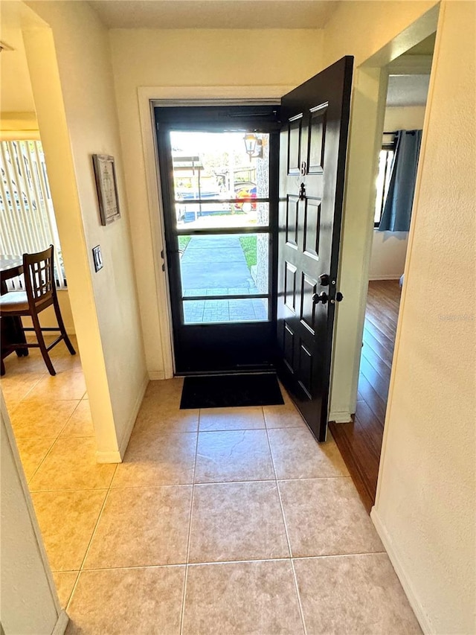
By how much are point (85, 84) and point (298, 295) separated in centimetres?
162

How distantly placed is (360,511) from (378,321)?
266cm

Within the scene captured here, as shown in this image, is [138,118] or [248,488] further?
[138,118]

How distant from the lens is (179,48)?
7.31 ft

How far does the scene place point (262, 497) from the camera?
1875 millimetres

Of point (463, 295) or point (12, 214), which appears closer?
point (463, 295)

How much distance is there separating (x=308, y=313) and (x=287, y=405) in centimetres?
80

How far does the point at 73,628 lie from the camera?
4.41ft

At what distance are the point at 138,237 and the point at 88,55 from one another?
1.07 metres

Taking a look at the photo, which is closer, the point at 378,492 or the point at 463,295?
the point at 463,295

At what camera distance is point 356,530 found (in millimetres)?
1689

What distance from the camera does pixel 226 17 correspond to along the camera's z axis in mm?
2043

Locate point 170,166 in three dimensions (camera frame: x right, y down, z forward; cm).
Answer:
(-48, -108, 258)

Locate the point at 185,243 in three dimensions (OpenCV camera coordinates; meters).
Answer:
(-0.40, -0.57, 2.77)

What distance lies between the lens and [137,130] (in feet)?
7.80

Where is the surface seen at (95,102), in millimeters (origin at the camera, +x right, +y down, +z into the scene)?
(-762, -1150, 1929)

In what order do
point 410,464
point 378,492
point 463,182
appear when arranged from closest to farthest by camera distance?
1. point 463,182
2. point 410,464
3. point 378,492

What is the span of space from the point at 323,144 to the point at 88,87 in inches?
48.5

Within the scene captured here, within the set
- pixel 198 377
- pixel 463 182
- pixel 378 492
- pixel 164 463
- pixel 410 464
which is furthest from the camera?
pixel 198 377

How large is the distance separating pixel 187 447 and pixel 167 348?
36.4 inches

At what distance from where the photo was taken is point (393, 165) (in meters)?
5.20

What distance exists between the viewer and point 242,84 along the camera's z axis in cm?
231

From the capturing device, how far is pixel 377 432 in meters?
2.32
